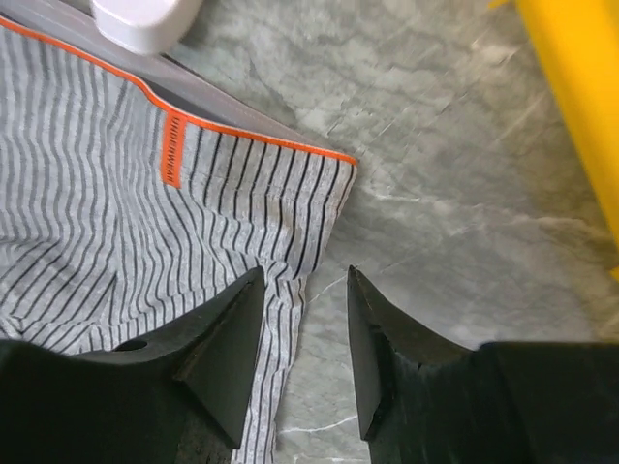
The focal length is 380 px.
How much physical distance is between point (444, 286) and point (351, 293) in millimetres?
79

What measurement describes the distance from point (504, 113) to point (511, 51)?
2.3 cm

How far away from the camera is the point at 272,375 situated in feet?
0.766

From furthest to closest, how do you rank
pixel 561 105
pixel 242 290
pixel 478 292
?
pixel 478 292 → pixel 561 105 → pixel 242 290

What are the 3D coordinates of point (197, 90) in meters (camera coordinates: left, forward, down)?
(0.050, 0.171, -0.063)

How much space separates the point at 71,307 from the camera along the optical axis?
0.727ft

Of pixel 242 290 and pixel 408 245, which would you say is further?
pixel 408 245

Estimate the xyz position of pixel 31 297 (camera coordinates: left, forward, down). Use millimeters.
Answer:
(158, 217, 37)

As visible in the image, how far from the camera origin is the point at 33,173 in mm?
199

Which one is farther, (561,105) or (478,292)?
(478,292)

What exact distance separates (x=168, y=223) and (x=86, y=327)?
9.2 cm

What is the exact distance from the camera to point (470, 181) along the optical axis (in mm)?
168

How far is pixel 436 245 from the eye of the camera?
0.601 ft

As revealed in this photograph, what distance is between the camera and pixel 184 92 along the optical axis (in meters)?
0.172

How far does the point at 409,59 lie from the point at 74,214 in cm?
18.6

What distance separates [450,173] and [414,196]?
1.9 cm

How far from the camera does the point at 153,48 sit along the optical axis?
0.147 meters

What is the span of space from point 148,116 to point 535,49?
158mm

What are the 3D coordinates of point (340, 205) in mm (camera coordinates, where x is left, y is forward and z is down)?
(-15, 179, -12)

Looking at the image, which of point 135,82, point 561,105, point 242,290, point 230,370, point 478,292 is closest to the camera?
point 230,370

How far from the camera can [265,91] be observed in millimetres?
167

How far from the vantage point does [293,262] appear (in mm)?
188

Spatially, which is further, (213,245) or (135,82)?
(213,245)
